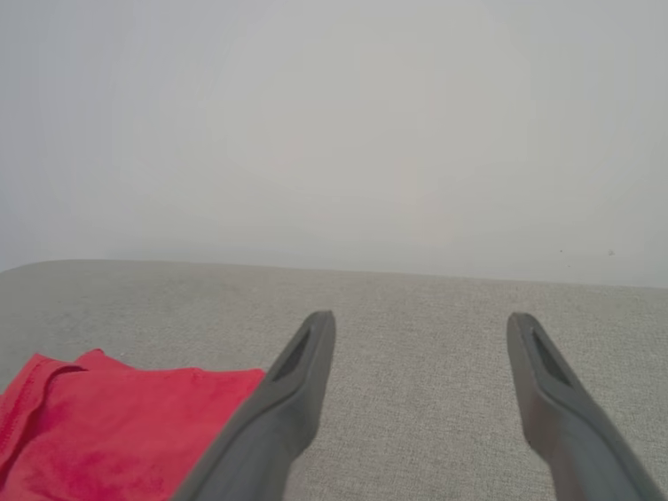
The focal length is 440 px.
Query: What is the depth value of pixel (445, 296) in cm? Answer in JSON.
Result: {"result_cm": 41.9}
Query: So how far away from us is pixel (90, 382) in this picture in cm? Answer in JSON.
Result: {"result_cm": 30.3}
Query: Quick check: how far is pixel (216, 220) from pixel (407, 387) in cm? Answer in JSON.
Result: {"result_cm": 49.8}
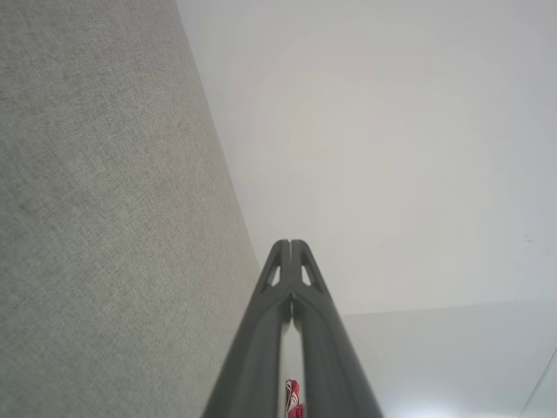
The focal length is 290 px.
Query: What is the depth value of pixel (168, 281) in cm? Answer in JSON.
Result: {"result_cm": 23.9}
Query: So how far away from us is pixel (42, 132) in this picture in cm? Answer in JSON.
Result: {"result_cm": 15.5}
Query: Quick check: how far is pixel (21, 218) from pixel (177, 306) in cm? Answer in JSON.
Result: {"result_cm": 13.7}
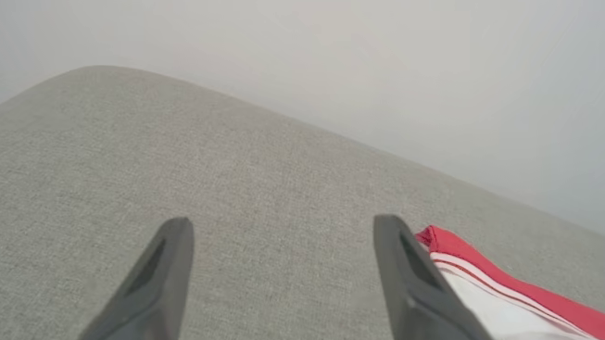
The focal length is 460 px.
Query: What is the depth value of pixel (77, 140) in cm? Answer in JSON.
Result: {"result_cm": 34.0}
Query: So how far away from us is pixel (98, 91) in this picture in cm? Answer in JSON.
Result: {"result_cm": 40.9}
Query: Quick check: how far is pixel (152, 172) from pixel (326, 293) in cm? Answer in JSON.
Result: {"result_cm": 15.1}
